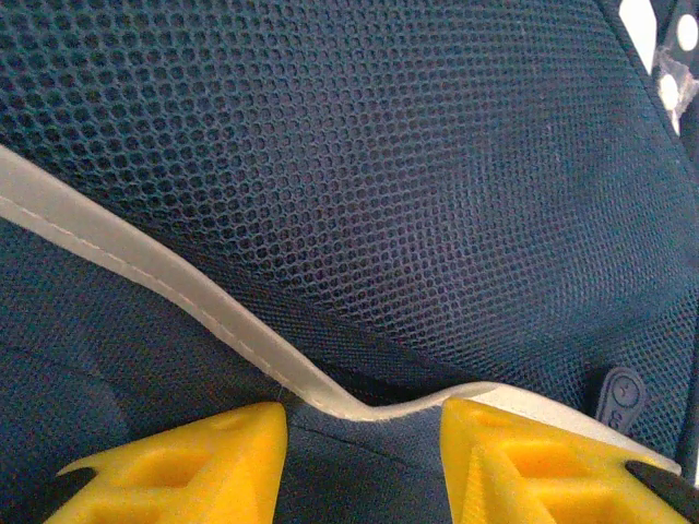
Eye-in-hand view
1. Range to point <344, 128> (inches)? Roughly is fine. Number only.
3
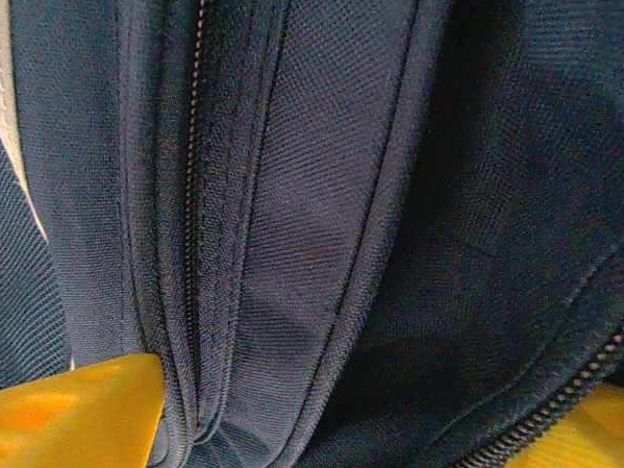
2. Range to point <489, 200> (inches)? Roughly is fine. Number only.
3
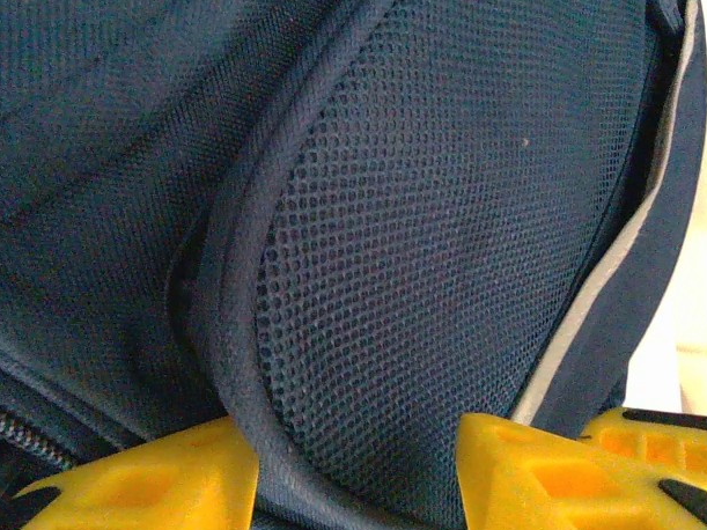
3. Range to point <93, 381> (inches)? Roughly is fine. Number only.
3
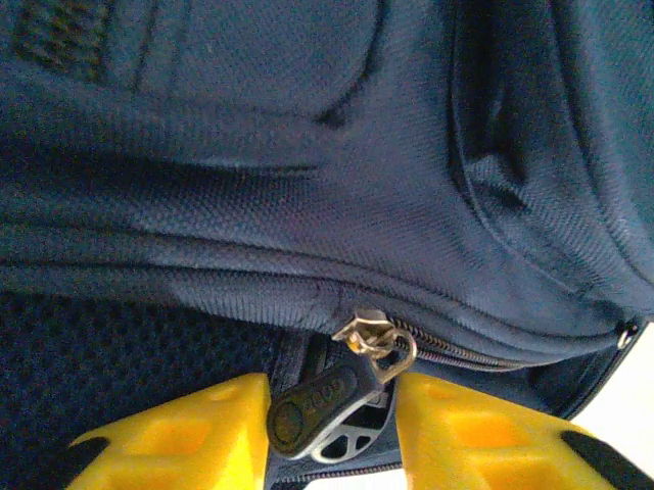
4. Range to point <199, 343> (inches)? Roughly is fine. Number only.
3
